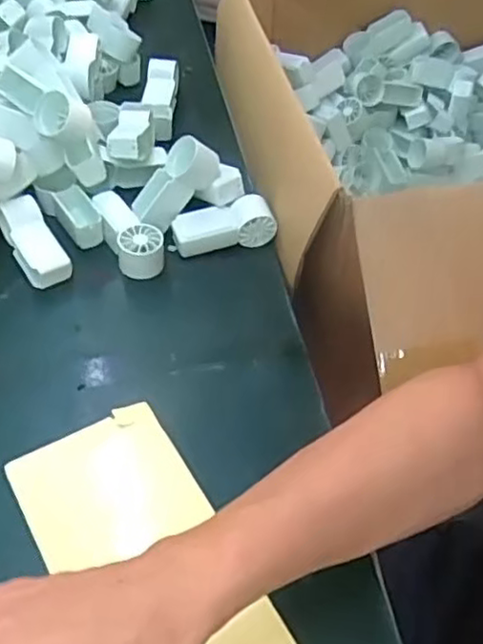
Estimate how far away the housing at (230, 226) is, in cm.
60.5
